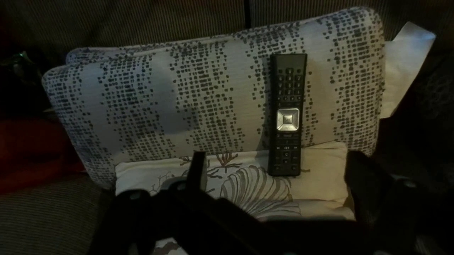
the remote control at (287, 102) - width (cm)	5
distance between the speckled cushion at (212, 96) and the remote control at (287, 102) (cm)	11
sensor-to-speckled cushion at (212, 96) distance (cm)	40
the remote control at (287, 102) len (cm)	19
